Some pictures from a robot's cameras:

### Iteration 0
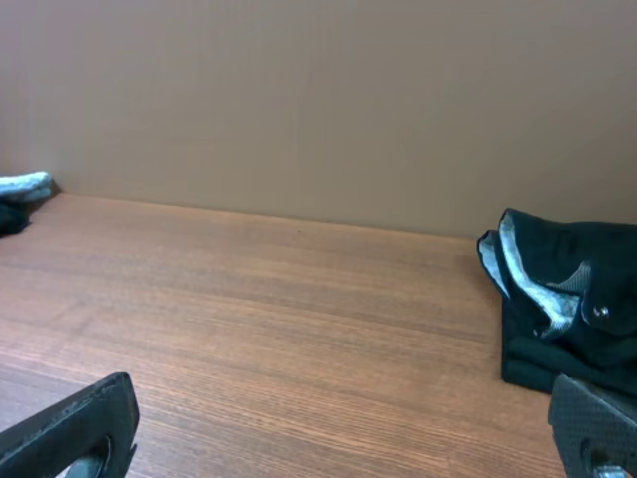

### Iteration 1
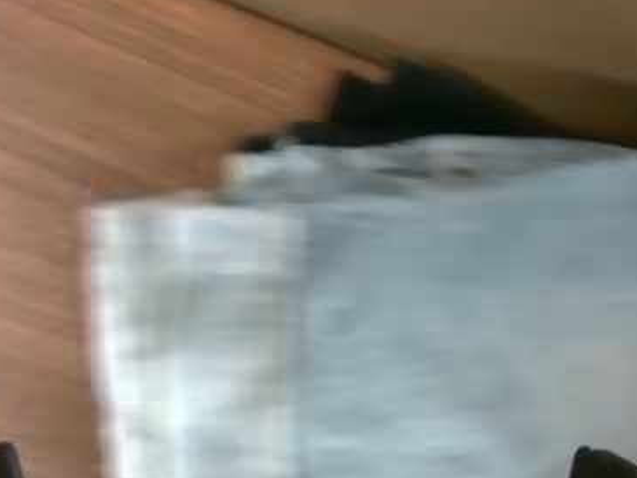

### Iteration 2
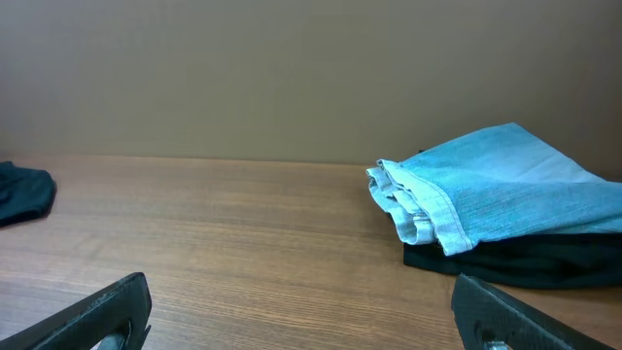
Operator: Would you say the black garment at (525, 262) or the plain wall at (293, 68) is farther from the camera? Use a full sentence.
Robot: Looking at the black garment at (525, 262) and the plain wall at (293, 68), the one further back is the plain wall.
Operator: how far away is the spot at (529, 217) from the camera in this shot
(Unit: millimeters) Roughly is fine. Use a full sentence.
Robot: Seen from the camera, the spot at (529, 217) lies at a depth of 350 mm.
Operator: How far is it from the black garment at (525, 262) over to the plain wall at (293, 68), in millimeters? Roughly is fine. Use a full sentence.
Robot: The 3D distance between the black garment at (525, 262) and the plain wall at (293, 68) comes to 451 mm.
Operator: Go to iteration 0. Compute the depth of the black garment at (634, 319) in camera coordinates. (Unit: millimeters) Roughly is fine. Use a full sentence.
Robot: The range from the camera to the black garment at (634, 319) is 345 mm.
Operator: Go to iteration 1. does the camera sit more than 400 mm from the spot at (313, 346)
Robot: no
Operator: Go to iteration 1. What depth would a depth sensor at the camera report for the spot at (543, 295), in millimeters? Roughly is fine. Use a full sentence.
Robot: The z-distance from the camera to the spot at (543, 295) is 207 mm.
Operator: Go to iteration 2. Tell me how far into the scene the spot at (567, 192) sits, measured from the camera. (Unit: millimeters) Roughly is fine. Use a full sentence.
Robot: The spot at (567, 192) appears at a camera distance of 359 mm.
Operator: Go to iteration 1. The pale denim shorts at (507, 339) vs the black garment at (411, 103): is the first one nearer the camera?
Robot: yes
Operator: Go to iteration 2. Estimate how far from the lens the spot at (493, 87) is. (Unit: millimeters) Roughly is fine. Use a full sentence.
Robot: The range from the camera to the spot at (493, 87) is 521 mm.
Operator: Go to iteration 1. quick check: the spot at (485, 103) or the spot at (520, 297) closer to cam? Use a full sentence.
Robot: Between the spot at (485, 103) and the spot at (520, 297), the one that comes first in depth is the spot at (520, 297).
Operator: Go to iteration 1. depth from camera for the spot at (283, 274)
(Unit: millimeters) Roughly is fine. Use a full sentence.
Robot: The image puts the spot at (283, 274) at a depth of 195 mm.
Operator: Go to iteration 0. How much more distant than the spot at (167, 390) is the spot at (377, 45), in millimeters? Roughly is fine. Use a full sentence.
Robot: The distance from the camera to the spot at (377, 45) exceeds that to the spot at (167, 390) by 167 mm.
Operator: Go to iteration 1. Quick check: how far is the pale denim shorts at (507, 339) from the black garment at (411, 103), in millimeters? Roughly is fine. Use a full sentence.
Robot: As the crow flies, the pale denim shorts at (507, 339) to the black garment at (411, 103) is 112 mm.
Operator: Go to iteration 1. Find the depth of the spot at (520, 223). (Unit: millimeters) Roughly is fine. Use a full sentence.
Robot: Along the camera's viewing axis, the spot at (520, 223) is 200 mm out.
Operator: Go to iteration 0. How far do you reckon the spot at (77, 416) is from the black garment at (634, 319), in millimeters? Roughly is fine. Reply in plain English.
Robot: Straight-line distance, the spot at (77, 416) to the black garment at (634, 319): 413 mm.
